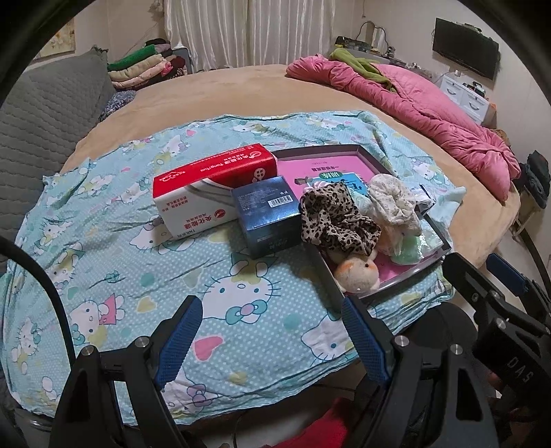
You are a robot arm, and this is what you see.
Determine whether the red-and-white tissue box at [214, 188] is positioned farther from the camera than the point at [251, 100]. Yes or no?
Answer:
no
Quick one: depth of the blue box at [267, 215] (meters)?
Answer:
0.243 meters
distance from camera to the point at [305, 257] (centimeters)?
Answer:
28.4 centimeters
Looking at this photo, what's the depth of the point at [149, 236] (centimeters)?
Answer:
30.0 centimeters
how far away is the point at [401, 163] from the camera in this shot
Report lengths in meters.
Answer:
0.425 meters
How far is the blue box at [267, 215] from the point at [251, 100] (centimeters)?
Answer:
65.3 centimeters
